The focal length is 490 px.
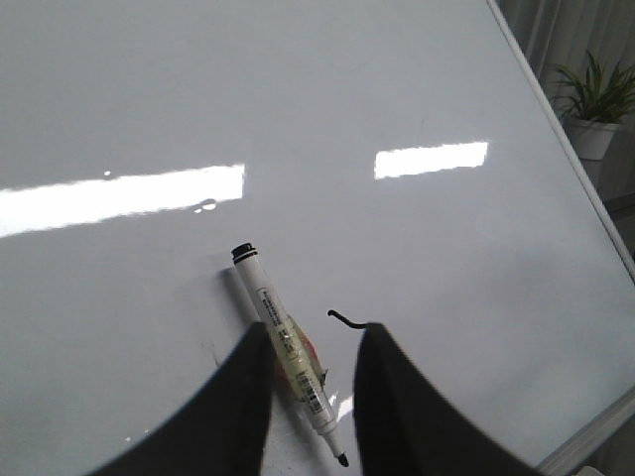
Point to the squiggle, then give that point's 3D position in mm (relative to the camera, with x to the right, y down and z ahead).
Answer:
(342, 317), at (17, 67, 329)

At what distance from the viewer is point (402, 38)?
1.648 feet

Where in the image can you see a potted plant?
[595,98]

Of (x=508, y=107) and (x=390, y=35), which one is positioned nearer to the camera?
(x=390, y=35)

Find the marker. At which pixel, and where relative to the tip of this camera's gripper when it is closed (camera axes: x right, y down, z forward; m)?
(282, 336), offset (-0.020, 0.034, 0.162)

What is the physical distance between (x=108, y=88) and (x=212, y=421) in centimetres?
27.7

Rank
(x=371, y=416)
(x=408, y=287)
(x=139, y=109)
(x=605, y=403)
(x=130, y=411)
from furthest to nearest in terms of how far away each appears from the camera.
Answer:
(x=605, y=403) > (x=408, y=287) > (x=139, y=109) > (x=130, y=411) > (x=371, y=416)

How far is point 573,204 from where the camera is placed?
55.9 centimetres

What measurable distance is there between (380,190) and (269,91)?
11.8cm

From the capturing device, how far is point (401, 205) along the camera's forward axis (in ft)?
1.327

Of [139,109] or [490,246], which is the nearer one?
[139,109]

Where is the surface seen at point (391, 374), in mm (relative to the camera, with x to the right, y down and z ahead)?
(15, 32, 99)

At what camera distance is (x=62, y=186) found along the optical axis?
0.263 metres

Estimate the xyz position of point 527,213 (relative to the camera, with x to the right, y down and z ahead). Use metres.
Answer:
(0.213, -0.005, 0.502)

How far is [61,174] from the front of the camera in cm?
26.6

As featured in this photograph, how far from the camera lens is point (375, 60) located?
46.3 cm

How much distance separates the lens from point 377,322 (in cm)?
34.3

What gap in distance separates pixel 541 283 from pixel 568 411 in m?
0.113

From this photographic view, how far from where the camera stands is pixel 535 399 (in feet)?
1.314

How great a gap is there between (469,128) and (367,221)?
7.82 inches
